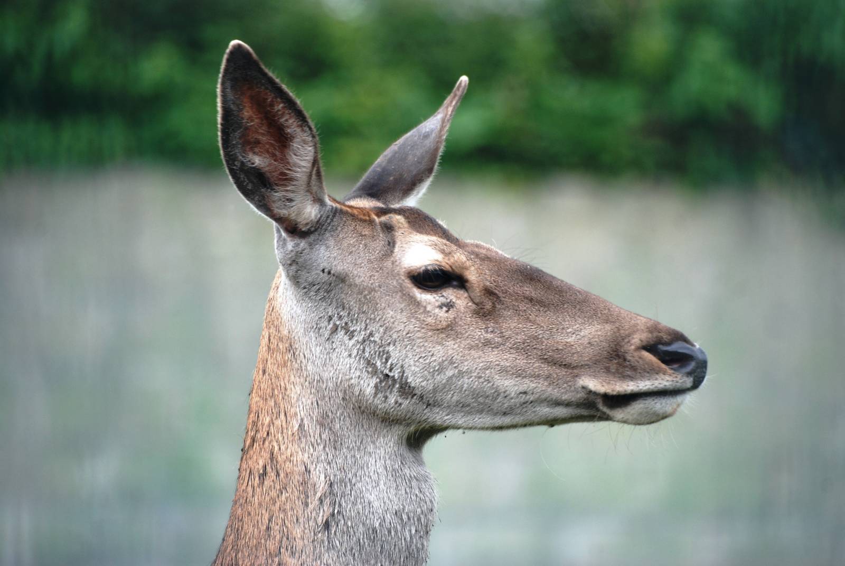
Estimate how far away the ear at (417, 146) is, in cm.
771.0
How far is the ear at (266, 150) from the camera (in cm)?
751.0
